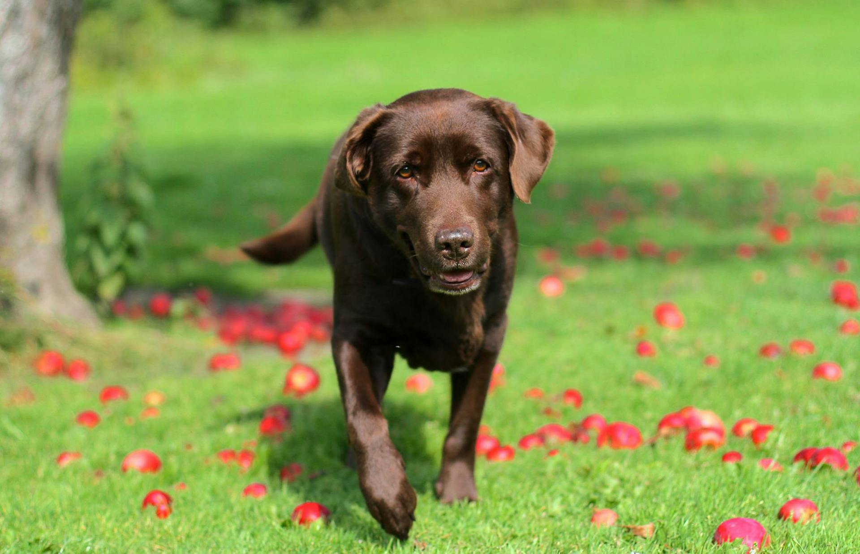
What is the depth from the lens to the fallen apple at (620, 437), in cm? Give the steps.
Edges: (597, 438), (642, 438)
Real span parallel to the image plane ≈ 21.5 cm
Span in pixels = 642 − 597 = 45 px
Focal length ≈ 930 px
Depth = focal length × real span ÷ span in pixels = 930 × 21.5 ÷ 45 = 444.3 cm
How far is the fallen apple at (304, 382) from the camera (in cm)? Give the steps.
Edges: (284, 380), (320, 380)
Real span parallel to the image plane ≈ 20.2 cm
Span in pixels = 320 − 284 = 36 px
Depth = focal length × real span ÷ span in pixels = 930 × 20.2 ÷ 36 = 521.8 cm
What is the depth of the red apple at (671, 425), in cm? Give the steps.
Edges: (657, 426), (685, 426)
Real span parallel to the image plane ≈ 13.4 cm
Span in pixels = 685 − 657 = 28 px
Depth = focal length × real span ÷ span in pixels = 930 × 13.4 ÷ 28 = 445.1 cm
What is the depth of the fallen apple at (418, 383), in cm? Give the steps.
Edges: (405, 383), (432, 383)
Real span parallel to the image plane ≈ 16.4 cm
Span in pixels = 432 − 405 = 27 px
Depth = focal length × real span ÷ span in pixels = 930 × 16.4 ÷ 27 = 564.9 cm
